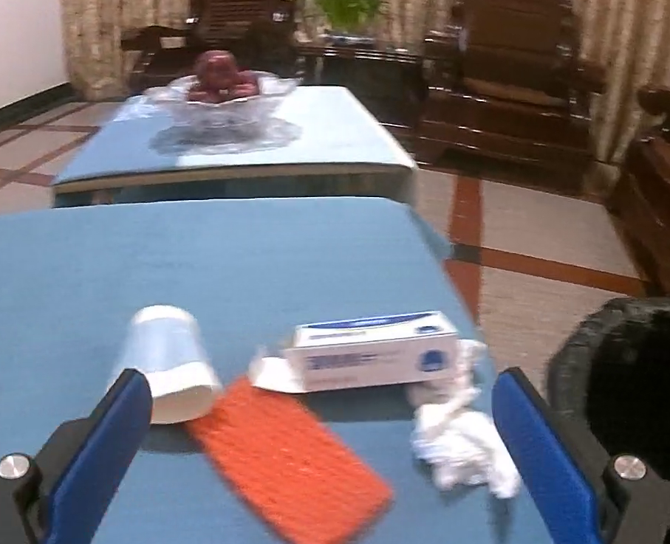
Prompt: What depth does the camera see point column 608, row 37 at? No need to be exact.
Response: 203 centimetres.

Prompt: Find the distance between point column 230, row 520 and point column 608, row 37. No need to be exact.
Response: 286 centimetres.

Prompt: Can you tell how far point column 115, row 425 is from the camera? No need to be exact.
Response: 9 centimetres.

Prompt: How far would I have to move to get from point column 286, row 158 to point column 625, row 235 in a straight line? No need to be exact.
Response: 152 centimetres.

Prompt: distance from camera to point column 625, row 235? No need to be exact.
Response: 155 centimetres.

